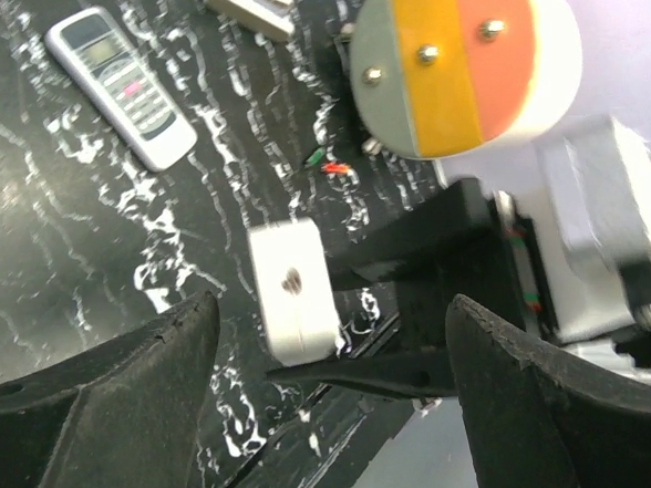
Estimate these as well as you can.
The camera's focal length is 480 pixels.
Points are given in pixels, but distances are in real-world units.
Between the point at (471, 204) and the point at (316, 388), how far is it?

approx 40.5 centimetres

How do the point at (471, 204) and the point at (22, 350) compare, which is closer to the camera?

It's the point at (471, 204).

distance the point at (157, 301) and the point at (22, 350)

Best guess: 10.6 centimetres.

